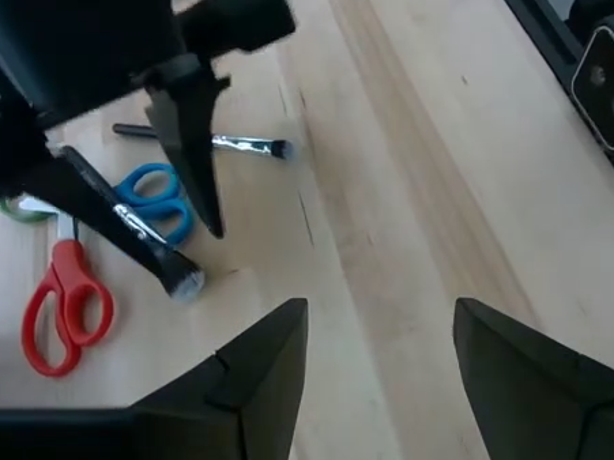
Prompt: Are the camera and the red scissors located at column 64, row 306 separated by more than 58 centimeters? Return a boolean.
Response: False

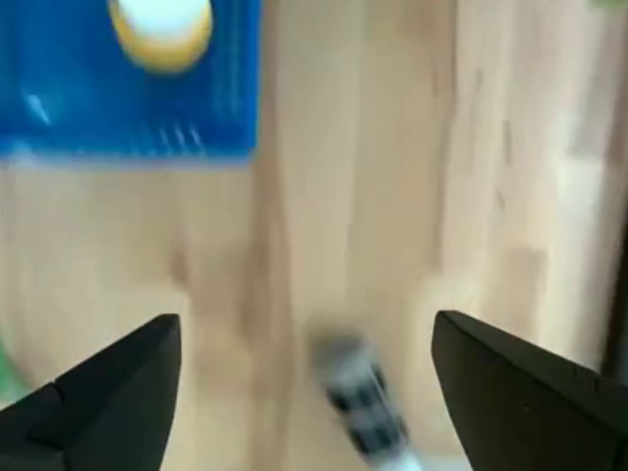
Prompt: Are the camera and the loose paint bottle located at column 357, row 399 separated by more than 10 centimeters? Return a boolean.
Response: True

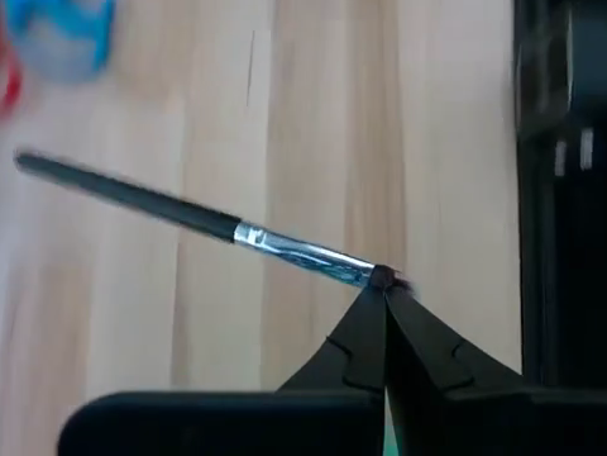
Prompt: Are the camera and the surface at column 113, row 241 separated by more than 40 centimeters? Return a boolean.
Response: False

